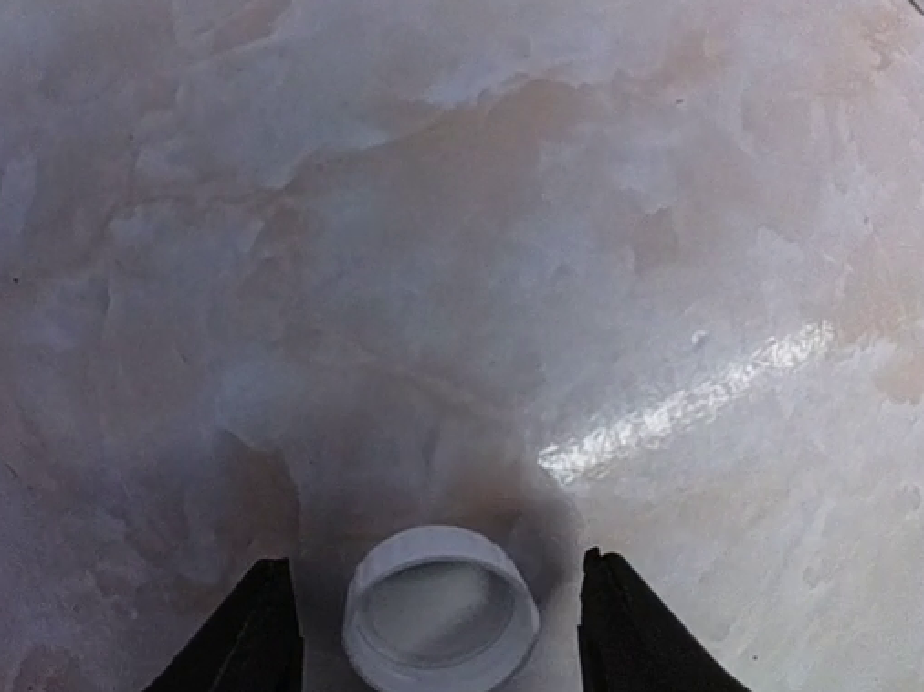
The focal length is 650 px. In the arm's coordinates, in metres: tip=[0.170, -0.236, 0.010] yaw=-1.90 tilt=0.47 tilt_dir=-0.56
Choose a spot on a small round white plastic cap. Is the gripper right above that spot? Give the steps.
Small round white plastic cap: pixel (442, 614)
Where the gripper would land: (435, 571)
Gap right in the picture ≈ 0.001 m
Gap up in the picture ≈ -0.009 m
Picture right, in the arm's axes = (cos(yaw), sin(yaw)) = (cos(-1.90), sin(-1.90)) = (-0.323, -0.946)
Picture up, in the arm's axes = (-sin(yaw), cos(yaw)) = (0.946, -0.323)
Move = gap right × picture right + gap up × picture up = 0.001 × (-0.323, -0.946) + (-0.009) × (0.946, -0.323) = (-0.009, 0.002) m
New position = tip + move = (0.170, -0.236) + (-0.009, 0.002) = (0.161, -0.234) m
Distance to move = √((-0.009)² + 0.002²) = 0.009 m
Lined up (within 0.02 m)? 0.009 < 0.02, so yes
